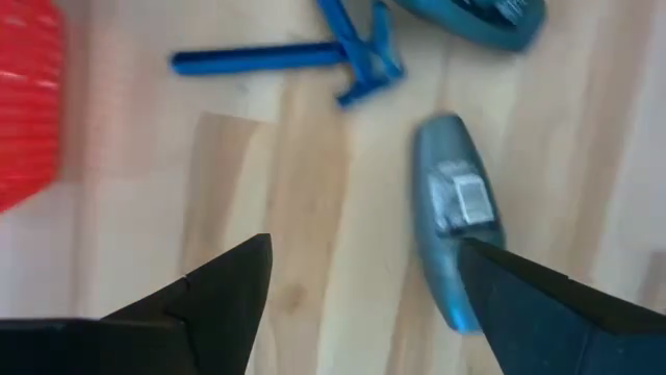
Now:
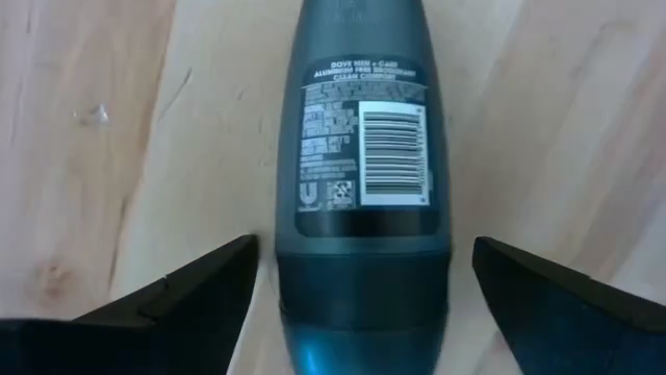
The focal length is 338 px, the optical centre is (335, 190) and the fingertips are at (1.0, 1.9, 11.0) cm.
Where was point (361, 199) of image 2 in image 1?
[466, 219]
